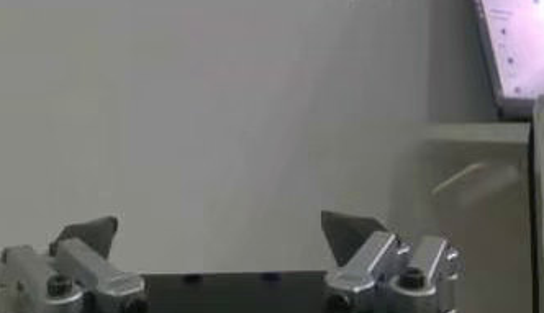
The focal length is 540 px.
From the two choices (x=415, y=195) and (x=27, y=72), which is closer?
(x=27, y=72)

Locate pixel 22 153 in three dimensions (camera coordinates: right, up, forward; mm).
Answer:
(-254, 3, 523)

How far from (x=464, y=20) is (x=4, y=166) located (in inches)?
23.51

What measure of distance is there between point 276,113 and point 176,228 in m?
0.17

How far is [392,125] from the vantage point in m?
0.69

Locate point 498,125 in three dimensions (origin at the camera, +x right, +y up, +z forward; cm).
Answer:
(20.8, 3.0, 52.7)

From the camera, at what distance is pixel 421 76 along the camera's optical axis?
709 millimetres

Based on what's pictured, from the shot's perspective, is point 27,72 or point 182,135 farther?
point 182,135

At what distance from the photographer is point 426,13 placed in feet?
2.33

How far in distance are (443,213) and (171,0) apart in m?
0.43

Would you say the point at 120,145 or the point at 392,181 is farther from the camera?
the point at 392,181

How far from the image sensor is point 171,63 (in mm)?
579

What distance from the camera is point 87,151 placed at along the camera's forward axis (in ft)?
1.80

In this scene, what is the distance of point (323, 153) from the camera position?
657 millimetres

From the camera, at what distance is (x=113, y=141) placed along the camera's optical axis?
55.9 cm

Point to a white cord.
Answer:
(543, 223)

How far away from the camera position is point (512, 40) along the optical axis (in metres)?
0.63

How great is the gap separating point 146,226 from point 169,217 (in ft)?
0.09
